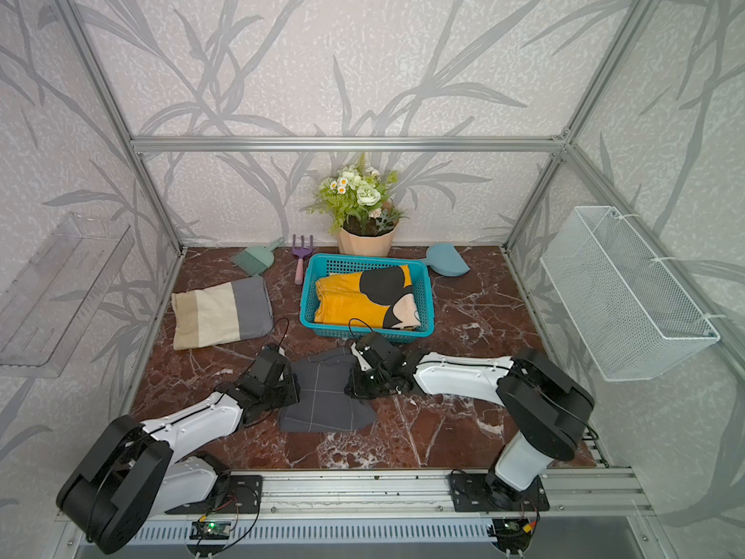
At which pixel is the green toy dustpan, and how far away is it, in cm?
(254, 261), 118.4 cm
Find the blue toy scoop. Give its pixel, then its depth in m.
(445, 259), 1.191 m
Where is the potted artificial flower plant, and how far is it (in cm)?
(354, 206), 92.3 cm
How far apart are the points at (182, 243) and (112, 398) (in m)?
0.56
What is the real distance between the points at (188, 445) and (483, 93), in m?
1.00
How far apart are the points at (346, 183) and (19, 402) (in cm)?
81.4
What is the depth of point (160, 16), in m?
0.76
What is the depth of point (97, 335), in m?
0.86
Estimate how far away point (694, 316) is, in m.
0.61
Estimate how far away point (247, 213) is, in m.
1.17
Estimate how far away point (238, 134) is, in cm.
95.7
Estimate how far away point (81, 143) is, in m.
0.81
